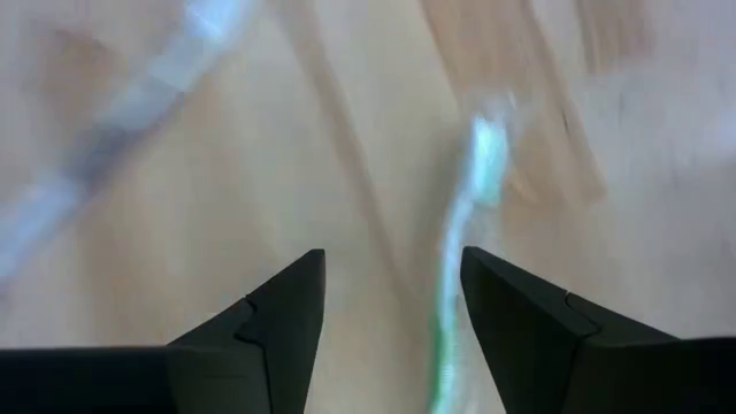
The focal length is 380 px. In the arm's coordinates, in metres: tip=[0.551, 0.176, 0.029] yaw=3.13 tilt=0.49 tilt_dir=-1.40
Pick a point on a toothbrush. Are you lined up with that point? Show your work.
Toothbrush: pixel (54, 197)
Spot straight below the gripper: (402, 263)
Gap right in the image ≈ -0.136 m
Gap up in the image ≈ 0.024 m
Image right, in the arm's axes = (cos(yaw), sin(yaw)) = (cos(3.13), sin(3.13)) = (-1.000, 0.012)
Image up, in the arm's axes = (-sin(yaw), cos(yaw)) = (-0.012, -1.000)
Move = gap right × image right + gap up × image up = -0.136 × (-1.000, 0.012) + 0.024 × (-0.012, -1.000) = (0.136, -0.026) m
Target = tip + move = (0.551, 0.176) + (0.136, -0.026) = (0.687, 0.150) m
Distance to move = √(0.136² + (-0.026)²) = 0.138 m
Lined up (within 0.02 m)? 0.138 ≥ 0.02, so no
